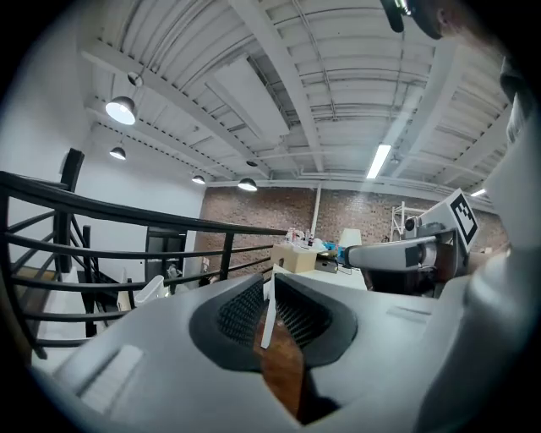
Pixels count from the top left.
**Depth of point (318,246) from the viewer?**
61.8in

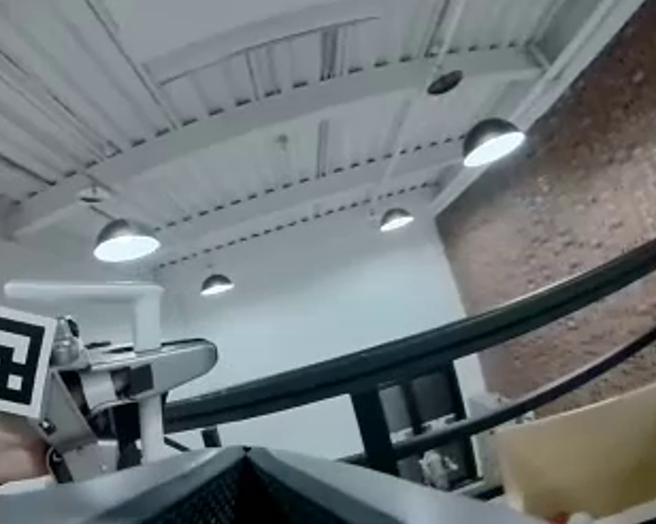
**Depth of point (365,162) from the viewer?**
183.4in

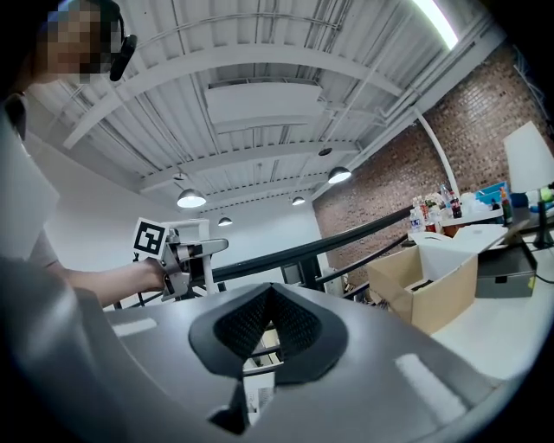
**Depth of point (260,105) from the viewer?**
53.9in

